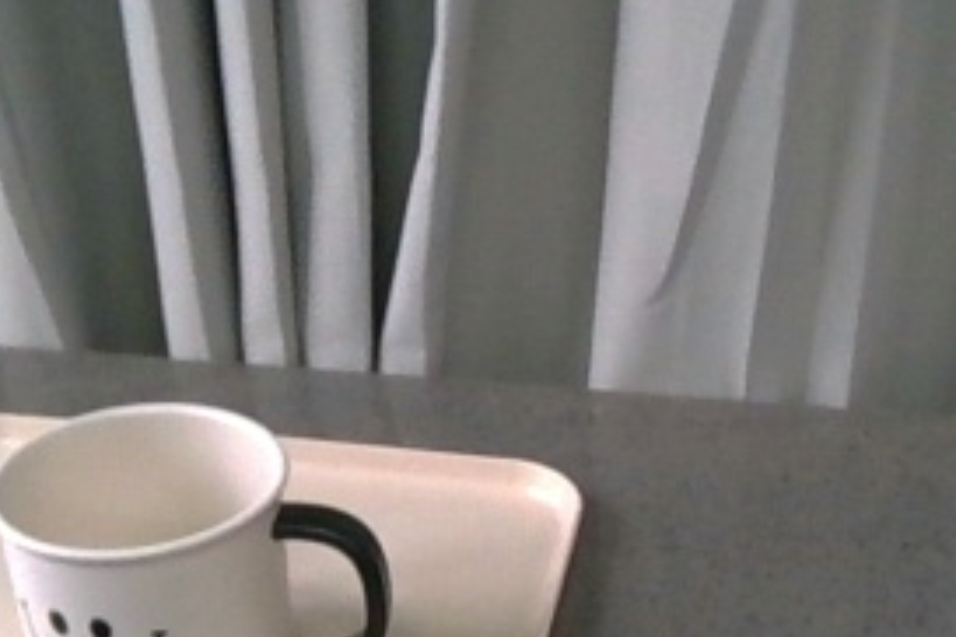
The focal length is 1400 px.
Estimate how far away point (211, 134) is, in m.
0.67
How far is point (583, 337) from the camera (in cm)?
69.8
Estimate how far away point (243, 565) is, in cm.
42.8
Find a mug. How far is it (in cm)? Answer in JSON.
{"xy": [145, 635], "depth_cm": 42.5}
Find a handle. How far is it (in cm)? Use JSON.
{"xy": [316, 523], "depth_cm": 44.3}
